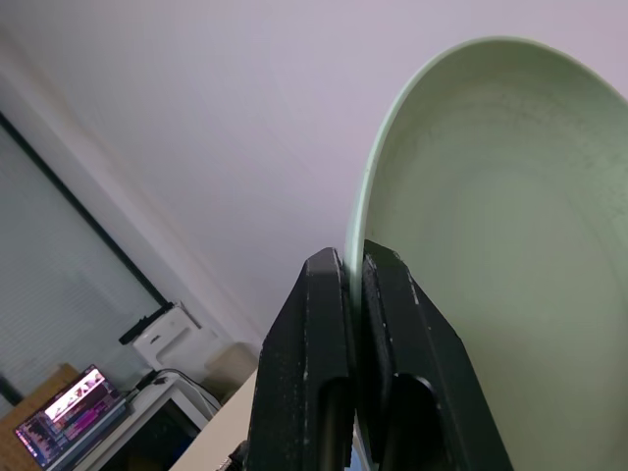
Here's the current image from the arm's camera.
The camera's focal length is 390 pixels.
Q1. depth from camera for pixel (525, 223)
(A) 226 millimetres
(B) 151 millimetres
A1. (B)

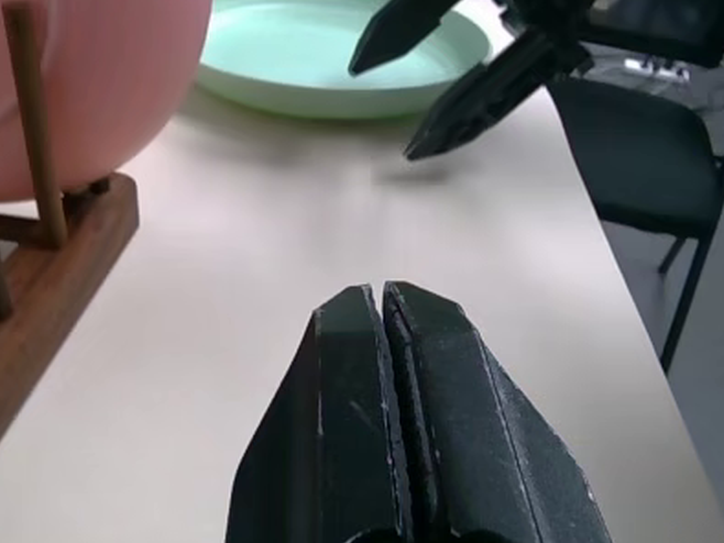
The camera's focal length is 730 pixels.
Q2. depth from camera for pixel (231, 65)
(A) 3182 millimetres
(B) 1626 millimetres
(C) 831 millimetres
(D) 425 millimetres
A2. (D)

